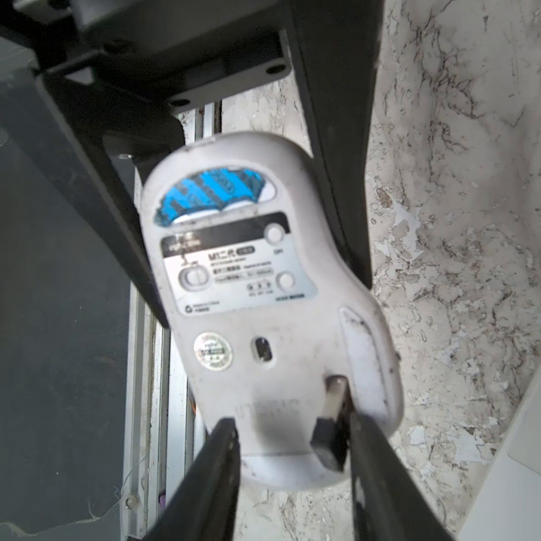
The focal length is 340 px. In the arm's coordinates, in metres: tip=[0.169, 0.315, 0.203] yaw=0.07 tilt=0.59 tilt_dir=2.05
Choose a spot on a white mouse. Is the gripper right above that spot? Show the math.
White mouse: pixel (250, 282)
Going straight down, the gripper lands at: (290, 438)
Error right in the picture ≈ -0.008 m
Error up in the picture ≈ 0.042 m
Picture right, in the arm's axes = (cos(yaw), sin(yaw)) = (cos(0.07), sin(0.07)) = (0.998, 0.070)
Picture up, in the arm's axes = (-sin(yaw), cos(yaw)) = (-0.070, 0.998)
Move = error right × picture right + error up × picture up = -0.008 × (0.998, 0.070) + 0.042 × (-0.070, 0.998) = (-0.011, 0.041) m
Target = tip + move = (0.169, 0.315) + (-0.011, 0.041) = (0.158, 0.356) m
Distance to move = √((-0.011)² + 0.041²) = 0.042 m
Lined up (within 0.02 m)? 0.042 ≥ 0.02, so no
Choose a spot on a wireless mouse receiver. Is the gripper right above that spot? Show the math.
Wireless mouse receiver: pixel (332, 419)
Going straight down, the gripper lands at: (290, 438)
Error right in the picture ≈ 0.014 m
Error up in the picture ≈ 0.010 m
Picture right, in the arm's axes = (cos(yaw), sin(yaw)) = (cos(0.07), sin(0.07)) = (0.998, 0.070)
Picture up, in the arm's axes = (-sin(yaw), cos(yaw)) = (-0.070, 0.998)
Move = error right × picture right + error up × picture up = 0.014 × (0.998, 0.070) + 0.010 × (-0.070, 0.998) = (0.013, 0.011) m
Target = tip + move = (0.169, 0.315) + (0.013, 0.011) = (0.182, 0.326) m
Distance to move = √(0.013² + 0.011²) = 0.017 m
Lined up (within 0.02 m)? 0.017 < 0.02, so yes
